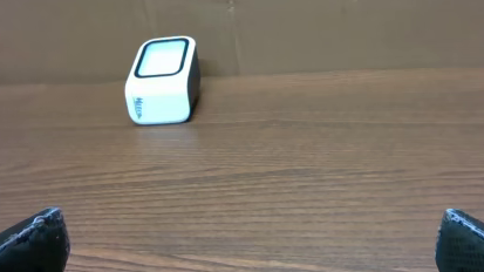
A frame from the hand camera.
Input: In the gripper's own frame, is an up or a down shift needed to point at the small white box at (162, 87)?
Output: Down
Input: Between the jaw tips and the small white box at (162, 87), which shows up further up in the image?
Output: The small white box at (162, 87)
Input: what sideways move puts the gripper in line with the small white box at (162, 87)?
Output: Left: 0.122m
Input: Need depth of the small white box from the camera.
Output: 0.514m
